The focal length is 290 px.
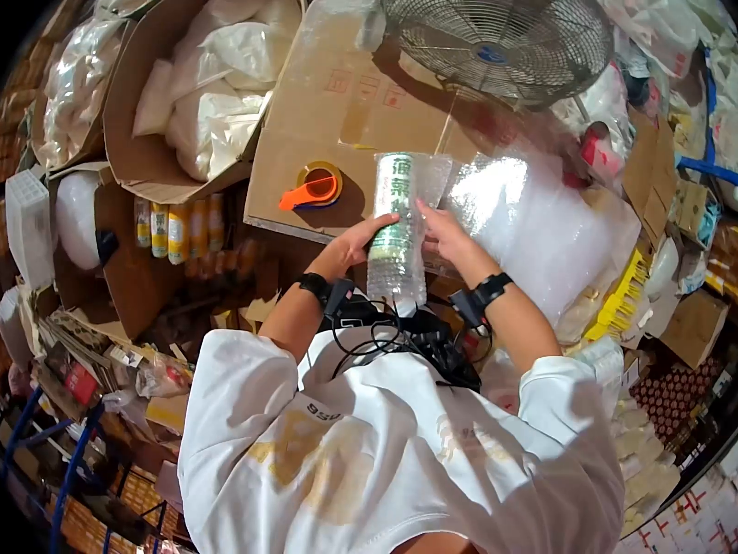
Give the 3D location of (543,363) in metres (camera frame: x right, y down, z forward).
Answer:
(0.252, 0.125, 0.343)

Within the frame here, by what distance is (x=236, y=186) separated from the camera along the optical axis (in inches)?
39.40

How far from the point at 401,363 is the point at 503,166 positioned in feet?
1.744

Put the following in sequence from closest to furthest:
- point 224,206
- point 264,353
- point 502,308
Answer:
point 264,353
point 502,308
point 224,206

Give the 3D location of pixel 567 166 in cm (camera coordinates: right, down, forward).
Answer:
(57.0, -33.1, 63.5)

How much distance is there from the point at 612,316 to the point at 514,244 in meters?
0.737

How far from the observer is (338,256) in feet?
1.698

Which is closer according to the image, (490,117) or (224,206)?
(490,117)

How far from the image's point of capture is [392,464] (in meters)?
0.228

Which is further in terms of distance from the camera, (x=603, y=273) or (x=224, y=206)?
(x=224, y=206)

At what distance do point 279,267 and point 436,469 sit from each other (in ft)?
4.189

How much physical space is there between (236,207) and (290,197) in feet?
1.827

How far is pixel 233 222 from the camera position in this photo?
3.503 ft

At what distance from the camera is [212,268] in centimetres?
130.4

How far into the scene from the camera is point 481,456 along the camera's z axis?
0.237 meters

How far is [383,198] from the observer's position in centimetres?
55.7

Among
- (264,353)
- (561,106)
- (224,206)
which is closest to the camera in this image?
(264,353)

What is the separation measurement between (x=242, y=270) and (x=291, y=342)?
1210 millimetres

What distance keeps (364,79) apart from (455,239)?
0.472 metres

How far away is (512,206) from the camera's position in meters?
0.612

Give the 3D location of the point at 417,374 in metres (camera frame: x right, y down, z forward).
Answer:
(0.072, 0.145, 0.404)

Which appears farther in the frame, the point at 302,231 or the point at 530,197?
the point at 302,231

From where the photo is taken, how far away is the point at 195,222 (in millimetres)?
902
